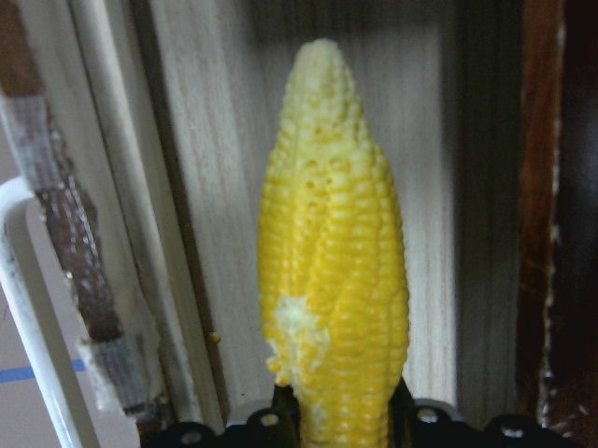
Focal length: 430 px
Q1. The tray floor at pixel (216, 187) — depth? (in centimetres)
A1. 17.3

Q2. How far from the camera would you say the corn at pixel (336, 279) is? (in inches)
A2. 4.6

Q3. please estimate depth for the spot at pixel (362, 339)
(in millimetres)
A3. 120

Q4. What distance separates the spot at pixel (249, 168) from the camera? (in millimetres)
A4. 172

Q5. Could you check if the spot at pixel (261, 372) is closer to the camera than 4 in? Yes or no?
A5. no

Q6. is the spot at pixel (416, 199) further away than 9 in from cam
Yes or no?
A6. no

